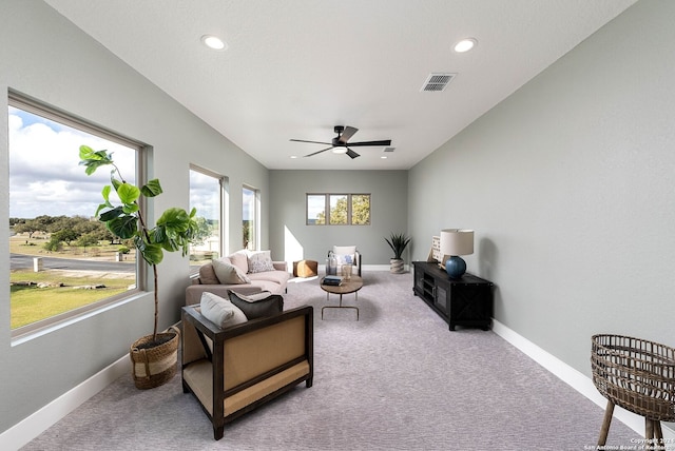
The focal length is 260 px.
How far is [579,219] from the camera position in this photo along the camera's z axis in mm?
2164

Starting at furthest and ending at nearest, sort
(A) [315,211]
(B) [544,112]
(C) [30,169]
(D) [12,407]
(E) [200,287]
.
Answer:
(A) [315,211] → (E) [200,287] → (B) [544,112] → (C) [30,169] → (D) [12,407]

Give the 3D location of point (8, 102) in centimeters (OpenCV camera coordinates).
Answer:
(-210, -79, 168)

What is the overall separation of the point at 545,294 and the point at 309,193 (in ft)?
19.0

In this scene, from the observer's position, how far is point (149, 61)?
7.79ft

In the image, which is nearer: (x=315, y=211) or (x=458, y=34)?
(x=458, y=34)

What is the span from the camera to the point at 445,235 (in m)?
3.60

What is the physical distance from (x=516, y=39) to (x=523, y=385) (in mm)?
2835

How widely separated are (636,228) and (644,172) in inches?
14.5

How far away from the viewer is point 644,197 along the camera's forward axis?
1.72 m

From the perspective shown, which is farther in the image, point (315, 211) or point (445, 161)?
point (315, 211)

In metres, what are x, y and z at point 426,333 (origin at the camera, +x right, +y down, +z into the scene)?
(1.11, 1.35, 3.28)

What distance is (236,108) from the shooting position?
3.35 metres

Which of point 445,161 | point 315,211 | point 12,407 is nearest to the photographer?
point 12,407

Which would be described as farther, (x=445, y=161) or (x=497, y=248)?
(x=445, y=161)

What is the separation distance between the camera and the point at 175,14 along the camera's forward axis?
5.96 feet

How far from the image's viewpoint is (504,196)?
313 cm

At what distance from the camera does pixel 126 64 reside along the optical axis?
2402 mm

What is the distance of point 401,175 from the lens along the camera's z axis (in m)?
7.37

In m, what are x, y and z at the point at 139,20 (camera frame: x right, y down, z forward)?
(-1.41, -1.47, 1.88)

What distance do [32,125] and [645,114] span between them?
13.6 feet

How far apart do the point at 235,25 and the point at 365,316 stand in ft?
11.8

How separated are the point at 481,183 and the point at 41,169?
450 centimetres
